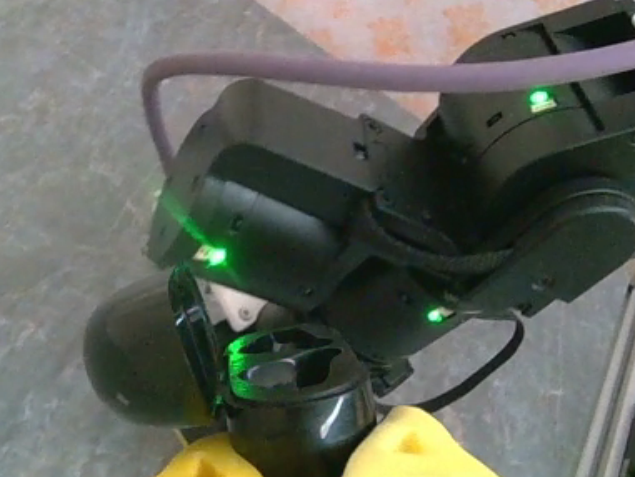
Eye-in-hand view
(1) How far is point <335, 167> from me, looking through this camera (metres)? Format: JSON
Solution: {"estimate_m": 0.205}
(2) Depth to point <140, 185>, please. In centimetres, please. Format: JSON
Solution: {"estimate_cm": 49.4}
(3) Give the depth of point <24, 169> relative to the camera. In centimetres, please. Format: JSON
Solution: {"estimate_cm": 46.1}
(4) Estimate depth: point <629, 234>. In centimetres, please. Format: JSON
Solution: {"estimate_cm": 18.8}
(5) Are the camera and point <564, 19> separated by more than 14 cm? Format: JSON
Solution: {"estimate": true}
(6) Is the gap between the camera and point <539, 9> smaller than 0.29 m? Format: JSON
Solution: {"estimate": false}
